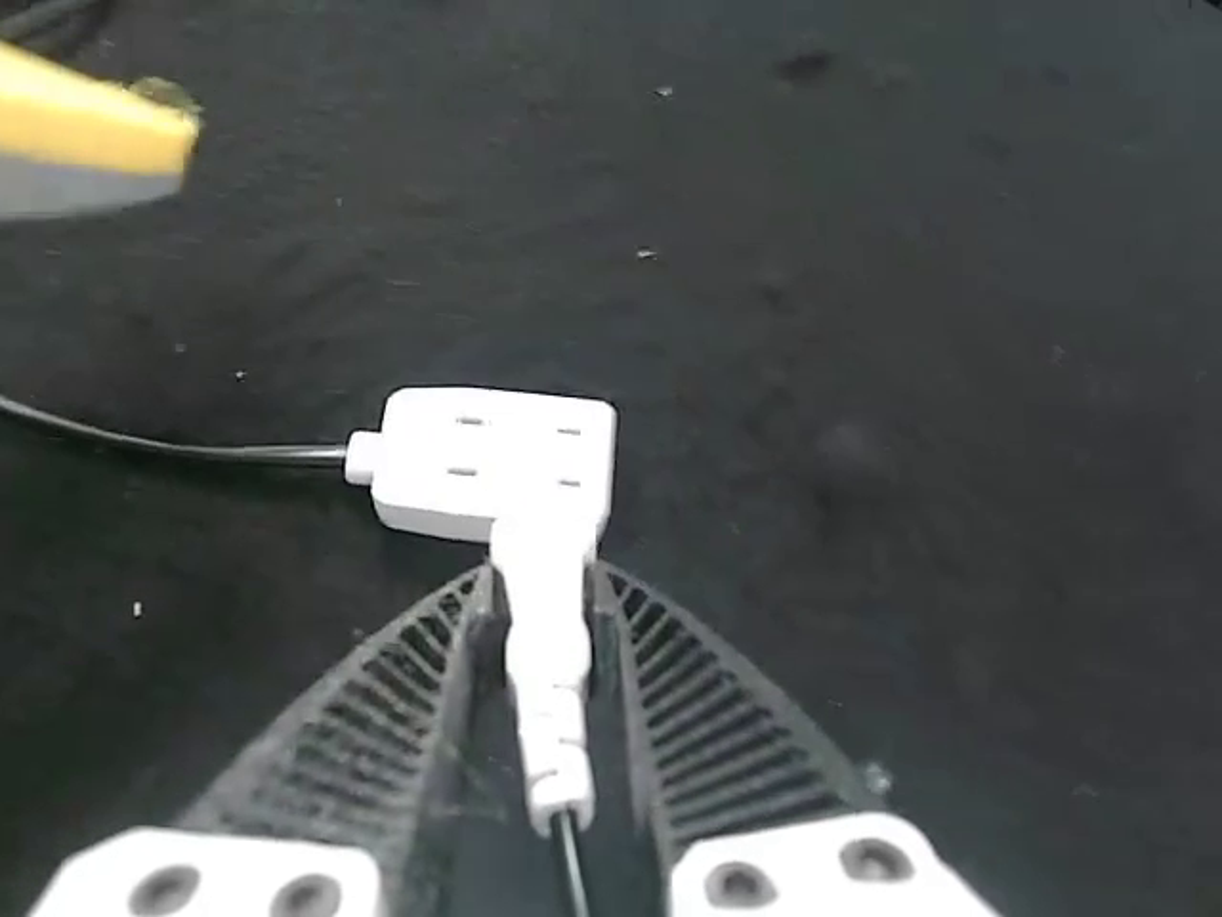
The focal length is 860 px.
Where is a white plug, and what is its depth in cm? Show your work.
Pixel: (455, 459)
Endpoints: (348, 454), (611, 476)
Size in pixels = sqrt((611 - 348)^2 + (476 - 454)^2) = 264 px
True size: about 5.5 cm
Depth = focal length * true size / size in pixels = 860 * 5.5 / 264 = 17.9 cm
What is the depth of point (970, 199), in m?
0.251
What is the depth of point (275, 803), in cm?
8.1
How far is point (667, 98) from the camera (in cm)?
24.7
